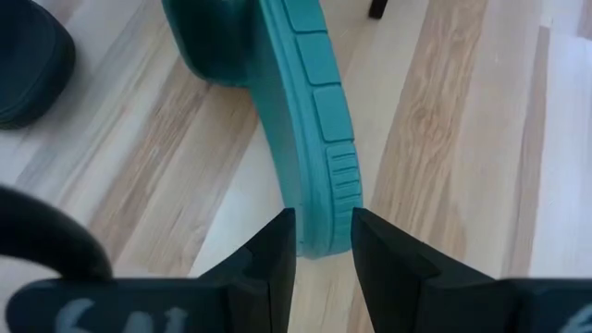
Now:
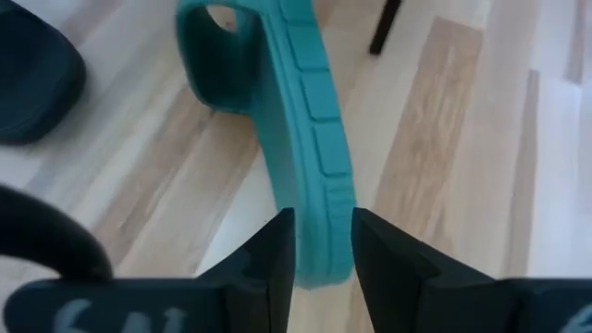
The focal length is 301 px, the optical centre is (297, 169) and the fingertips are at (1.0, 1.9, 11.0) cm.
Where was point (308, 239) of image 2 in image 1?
[310, 207]
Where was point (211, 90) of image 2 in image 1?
[205, 62]
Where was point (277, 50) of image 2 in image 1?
[271, 13]
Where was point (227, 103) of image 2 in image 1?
[222, 76]
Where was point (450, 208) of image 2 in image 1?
[456, 176]
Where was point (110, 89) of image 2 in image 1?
[103, 65]
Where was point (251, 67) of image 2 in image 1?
[245, 35]
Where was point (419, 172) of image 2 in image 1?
[423, 141]
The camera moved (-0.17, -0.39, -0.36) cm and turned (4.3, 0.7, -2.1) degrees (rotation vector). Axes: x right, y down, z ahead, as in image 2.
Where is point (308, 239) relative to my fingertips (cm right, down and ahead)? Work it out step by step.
Same point in image 1: (310, 207)
Lens distortion: small
Without the rotation = (310, 207) rotated by (-4.3, -0.7, 2.1) degrees = (305, 231)
Shift in y = 231 - 239 = -8 px, too small to triangulate
Depth by eye ≈ 12.6 cm
Right of the camera = (x - centre x) × depth / focal length = (308 - 297) × 12.6 / 301 = 0.5 cm
Down from the camera = (y - centre y) × depth / focal length = (239 - 169) × 12.6 / 301 = 2.9 cm
From the fingertips = (right, down, depth) - fingertips = (0.5, 2.9, 12.6) - (1.0, 1.9, 11.0) = (-0.5, 1.0, 1.6) cm
Would the fingertips close on that exact spot? maybe
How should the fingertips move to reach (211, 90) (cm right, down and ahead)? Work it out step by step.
Same point in image 1: (205, 62)
Lens distortion: small
Without the rotation = (205, 62) rotated by (-4.3, -0.7, 2.1) degrees = (207, 83)
Shift in y = 83 - 90 = -7 px, too small to triangulate
Depth by eye ≈ 20.9 cm
Right of the camera = (x - centre x) × depth / focal length = (211 - 297) × 20.9 / 301 = -6.0 cm
Down from the camera = (y - centre y) × depth / focal length = (90 - 169) × 20.9 / 301 = -5.5 cm
From the fingertips = (right, down, depth) - fingertips = (-6.0, -5.5, 20.9) - (1.0, 1.9, 11.0) = (-7.0, -7.4, 9.9) cm
Would the fingertips close on that exact spot? no
